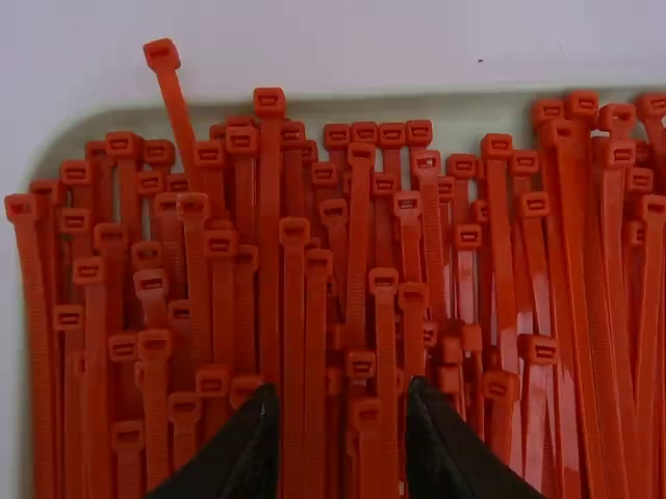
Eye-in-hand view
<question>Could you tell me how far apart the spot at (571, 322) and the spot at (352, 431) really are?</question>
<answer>Around 7.6 cm.</answer>
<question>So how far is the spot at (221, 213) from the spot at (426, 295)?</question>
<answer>About 6.7 cm.</answer>
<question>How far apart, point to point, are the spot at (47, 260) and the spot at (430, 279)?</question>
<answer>Somewhere around 12.0 cm.</answer>
